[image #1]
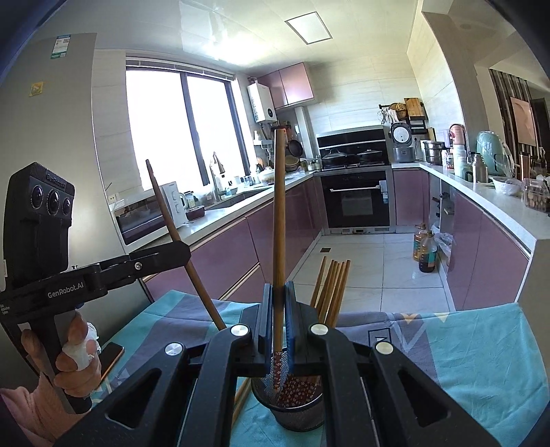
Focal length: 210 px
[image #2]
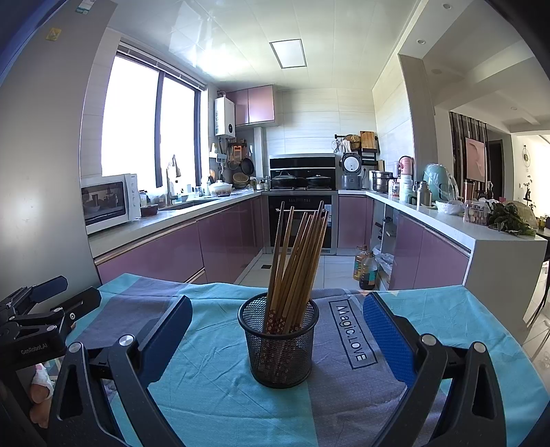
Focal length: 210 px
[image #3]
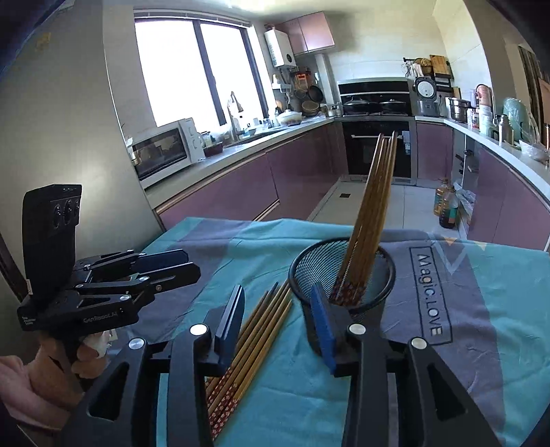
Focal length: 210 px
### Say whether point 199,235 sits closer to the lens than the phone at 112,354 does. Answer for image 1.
no

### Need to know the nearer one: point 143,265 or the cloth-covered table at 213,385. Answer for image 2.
the cloth-covered table at 213,385

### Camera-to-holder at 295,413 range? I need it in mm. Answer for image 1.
approximately 157 mm

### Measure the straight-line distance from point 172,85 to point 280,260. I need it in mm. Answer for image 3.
approximately 1660 mm

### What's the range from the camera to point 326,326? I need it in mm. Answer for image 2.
approximately 320 mm

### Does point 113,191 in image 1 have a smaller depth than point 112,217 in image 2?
no

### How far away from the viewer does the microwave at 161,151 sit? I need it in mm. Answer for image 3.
approximately 837 mm

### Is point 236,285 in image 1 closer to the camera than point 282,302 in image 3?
no

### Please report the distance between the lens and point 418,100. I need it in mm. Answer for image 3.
approximately 1723 mm

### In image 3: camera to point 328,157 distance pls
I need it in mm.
approximately 2114 mm

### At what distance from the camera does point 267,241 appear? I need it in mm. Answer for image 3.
approximately 381 mm

